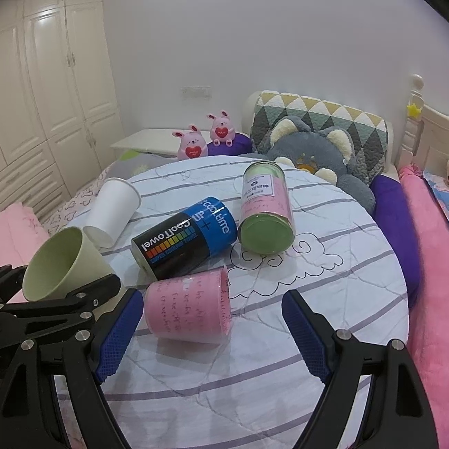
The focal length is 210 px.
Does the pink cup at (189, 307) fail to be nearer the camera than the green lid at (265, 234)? No.
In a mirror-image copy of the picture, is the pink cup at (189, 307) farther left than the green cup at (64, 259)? Yes.
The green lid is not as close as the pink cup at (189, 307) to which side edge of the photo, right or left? Left.
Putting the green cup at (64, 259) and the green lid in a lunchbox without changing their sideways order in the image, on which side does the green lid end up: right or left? Right.
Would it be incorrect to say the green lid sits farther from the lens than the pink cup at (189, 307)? No.
